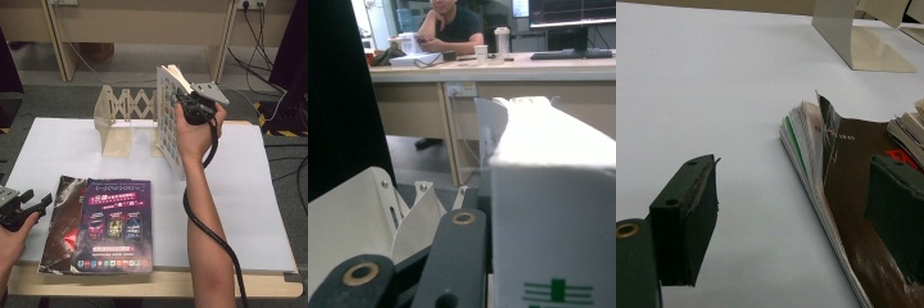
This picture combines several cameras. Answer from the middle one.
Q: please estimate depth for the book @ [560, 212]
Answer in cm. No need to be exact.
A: approximately 5 cm
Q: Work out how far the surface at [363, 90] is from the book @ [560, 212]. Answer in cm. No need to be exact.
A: approximately 143 cm
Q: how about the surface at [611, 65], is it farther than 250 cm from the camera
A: no
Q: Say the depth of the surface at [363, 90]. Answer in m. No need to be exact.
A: approximately 1.37 m
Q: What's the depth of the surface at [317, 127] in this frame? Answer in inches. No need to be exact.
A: approximately 57 in
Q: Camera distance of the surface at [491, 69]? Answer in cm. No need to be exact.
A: approximately 143 cm
